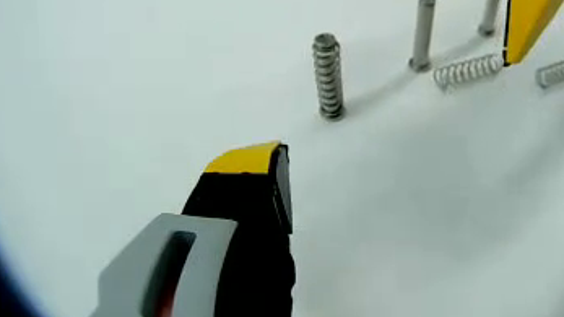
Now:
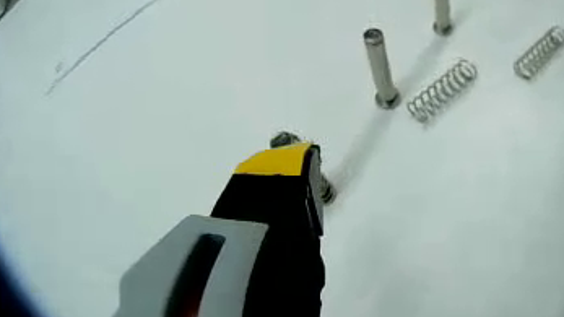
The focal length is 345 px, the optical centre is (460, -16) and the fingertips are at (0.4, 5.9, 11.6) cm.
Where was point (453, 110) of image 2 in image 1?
[472, 91]
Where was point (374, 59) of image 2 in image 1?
[422, 18]
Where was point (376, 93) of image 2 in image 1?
[411, 57]
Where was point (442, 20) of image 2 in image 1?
[488, 23]
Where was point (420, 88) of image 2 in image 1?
[450, 62]
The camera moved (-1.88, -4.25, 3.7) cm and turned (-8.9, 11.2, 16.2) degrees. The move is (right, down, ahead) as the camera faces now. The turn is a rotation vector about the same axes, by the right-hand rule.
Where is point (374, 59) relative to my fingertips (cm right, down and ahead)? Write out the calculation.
Match in image 1: (422, 18)
Lens distortion: small
Without the rotation = (422, 18) rotated by (8.9, -11.2, -16.2) degrees = (356, -16)
Shift in y = -16 - 59 = -75 px
Pixels from centre = -16 - (-16) = 0 px
Depth = (focal length * move down - pixels from centre * move ahead) / shift = (345 * (-4.25) - 0 * 3.7) / (-75) = (-1466.25 - 0) / (-75) = -1466.25 / (-75) = 19.6 cm
Right of the camera ≈ -5.1 cm
Down from the camera ≈ 4.4 cm
Offset = (right, down, depth) - fingertips = (-5.1, 4.4, 19.6) - (0.4, 5.9, 11.6) = (-5.5, -1.5, 8.0) cm
Between the fingers? no
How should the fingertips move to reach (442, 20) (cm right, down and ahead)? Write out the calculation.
Match in image 1: (488, 23)
Lens distortion: small
Without the rotation = (488, 23) rotated by (8.9, -11.2, -16.2) degrees = (423, -30)
Shift in y = -30 - 20 = -50 px
Pixels from centre = -30 - (-16) = -14 px
Depth = (focal length * move down - pixels from centre * move ahead) / shift = (345 * (-4.25) - (-14) * 3.7) / (-50) = (-1466.25 - (-51.8)) / (-50) = -1414.45 / (-50) = 28.3 cm
Right of the camera = (x - centre x) * depth / focal length = (442 - 460) * 28.3 / 345 = -1.5 cm
Down from the camera = (y - centre y) * depth / focal length = (20 - (-16)) * 28.3 / 345 = 3.0 cm
Offset = (right, down, depth) - fingertips = (-1.5, 3.0, 28.3) - (0.4, 5.9, 11.6) = (-1.9, -2.9, 16.7) cm
Between the fingers? no
